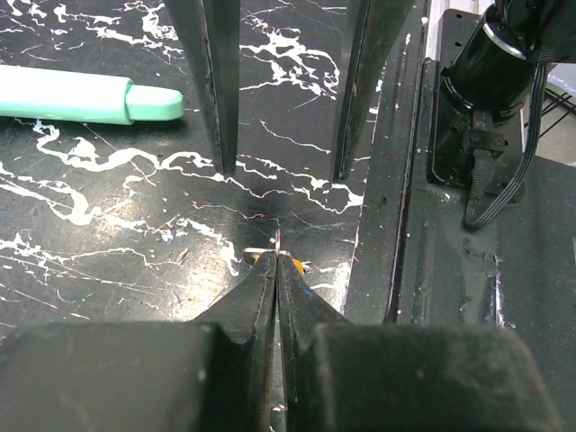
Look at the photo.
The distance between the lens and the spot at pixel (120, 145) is 25.1 centimeters.
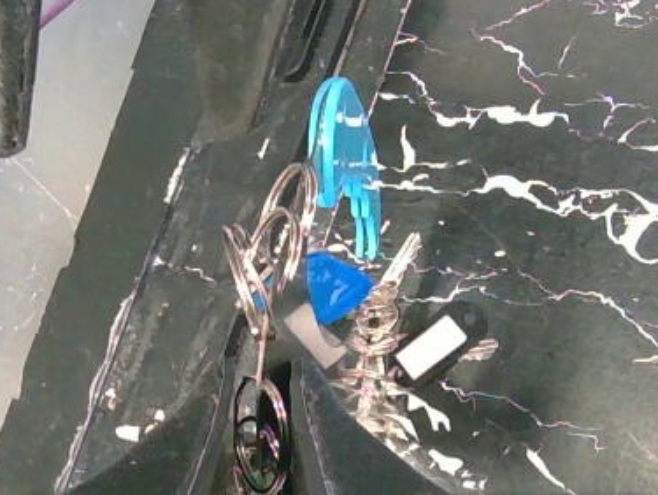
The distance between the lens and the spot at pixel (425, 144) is 33.4 centimeters.
